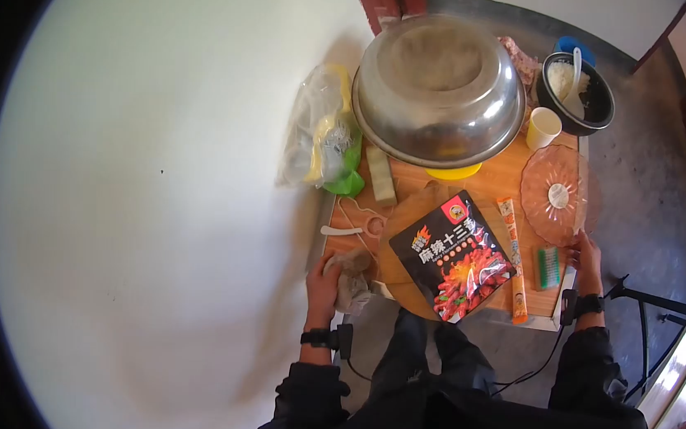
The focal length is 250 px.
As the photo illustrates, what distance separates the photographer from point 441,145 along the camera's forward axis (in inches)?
16.17

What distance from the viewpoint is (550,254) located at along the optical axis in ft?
1.348

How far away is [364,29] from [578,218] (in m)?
0.773

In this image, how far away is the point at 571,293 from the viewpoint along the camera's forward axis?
0.313 metres

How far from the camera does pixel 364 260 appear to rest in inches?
21.40

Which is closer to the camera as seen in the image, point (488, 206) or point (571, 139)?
point (488, 206)

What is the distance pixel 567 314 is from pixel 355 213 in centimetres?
52.2

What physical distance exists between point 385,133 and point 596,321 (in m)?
0.530

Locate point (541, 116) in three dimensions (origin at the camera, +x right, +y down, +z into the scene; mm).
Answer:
(406, -210, 377)

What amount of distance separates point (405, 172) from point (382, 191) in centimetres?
8.4

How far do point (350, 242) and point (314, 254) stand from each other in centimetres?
12.3

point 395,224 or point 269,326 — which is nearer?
point 395,224

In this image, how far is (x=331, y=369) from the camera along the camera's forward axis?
386 millimetres

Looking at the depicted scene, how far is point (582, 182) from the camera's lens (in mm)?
409

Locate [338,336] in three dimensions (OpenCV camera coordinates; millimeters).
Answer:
(-13, 223, 430)

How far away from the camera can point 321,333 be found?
1.377 feet

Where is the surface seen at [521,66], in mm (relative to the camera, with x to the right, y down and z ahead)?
(402, -353, 402)

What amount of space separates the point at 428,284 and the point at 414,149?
24.1cm

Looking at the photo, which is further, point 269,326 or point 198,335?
point 269,326

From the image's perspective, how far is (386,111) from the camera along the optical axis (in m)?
0.406

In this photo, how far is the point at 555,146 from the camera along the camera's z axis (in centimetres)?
42.4
